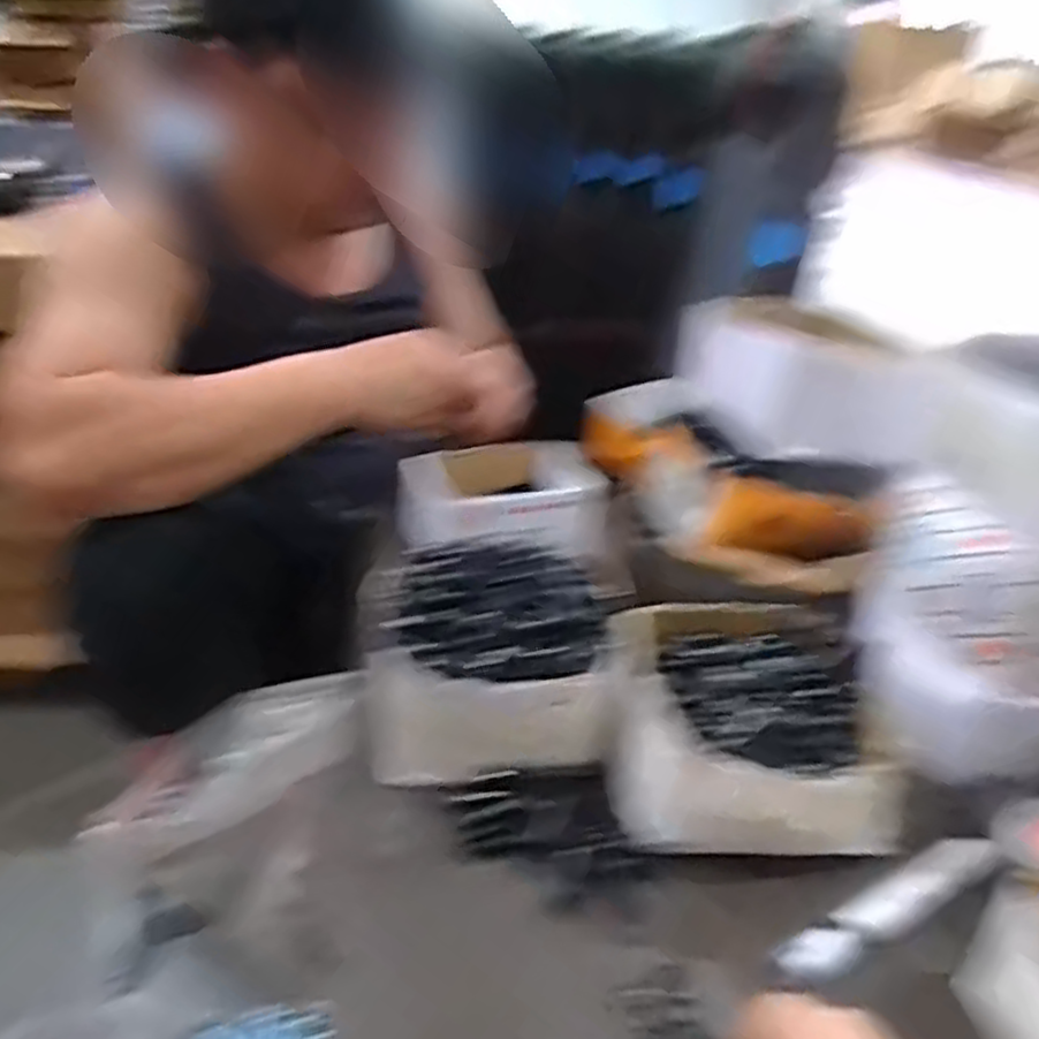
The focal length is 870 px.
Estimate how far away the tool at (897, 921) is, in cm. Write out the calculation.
Opposite edges: (769, 988), (993, 843)
Actual span across the line of sight: about 13.4 cm
Apparent span = sqrt((993 - 769)^2 + (988 - 843)^2) = 267 px
Distance from the camera = focal length * actual span / apparent span = 870 * 13.4 / 267 = 43.7 cm
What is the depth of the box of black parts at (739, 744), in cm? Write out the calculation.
Opposite edges: (607, 777), (906, 777)
Actual span across the line of sight: about 17.7 cm
Apparent span = 906 - 607 = 299 px
Distance from the camera = focal length * actual span / apparent span = 870 * 17.7 / 299 = 51.5 cm
